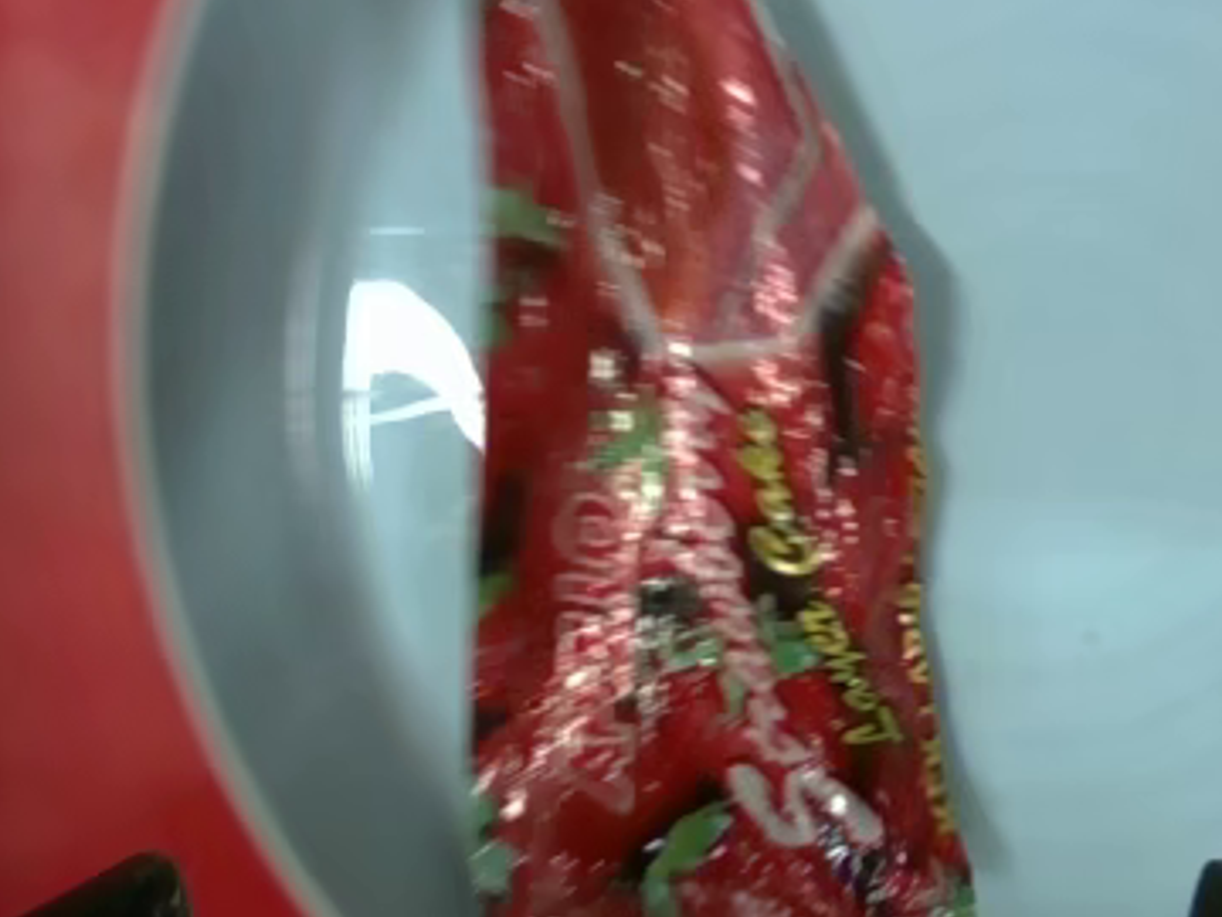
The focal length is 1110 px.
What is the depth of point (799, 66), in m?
0.114
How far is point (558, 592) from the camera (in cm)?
11.9
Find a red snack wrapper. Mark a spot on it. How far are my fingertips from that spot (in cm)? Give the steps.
Where the fingertips would meet: pixel (683, 911), depth: about 9.5 cm
Red snack wrapper: pixel (714, 813), depth: about 12.0 cm
Forward = object depth - fingertip depth = 12.0 - 9.5 = 2.5 cm
Right of the fingertips: about 0.3 cm
Down from the fingertips: about -0.2 cm
Total distance = sqrt(forward^2 + right^2 + down^2) = sqrt(2.5^2 + 0.3^2 + (-0.2)^2) = 2.5 cm
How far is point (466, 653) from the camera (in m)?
0.129
